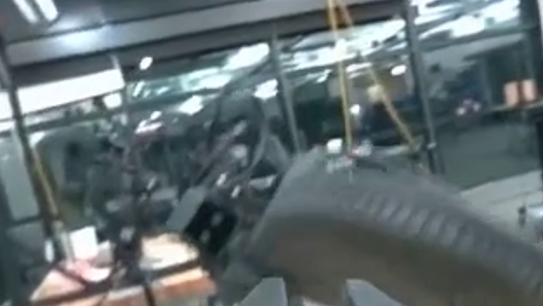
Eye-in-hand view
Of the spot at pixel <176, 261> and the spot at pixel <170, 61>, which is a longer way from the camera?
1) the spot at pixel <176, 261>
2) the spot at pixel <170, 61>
2)
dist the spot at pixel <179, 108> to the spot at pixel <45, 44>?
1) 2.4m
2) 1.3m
2)
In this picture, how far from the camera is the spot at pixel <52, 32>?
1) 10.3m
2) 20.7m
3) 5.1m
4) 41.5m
3)
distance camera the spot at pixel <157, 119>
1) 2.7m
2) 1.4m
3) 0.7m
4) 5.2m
4)
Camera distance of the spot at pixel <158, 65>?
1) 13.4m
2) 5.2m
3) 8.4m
2)
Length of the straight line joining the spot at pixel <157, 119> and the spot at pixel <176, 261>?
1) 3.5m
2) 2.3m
1)
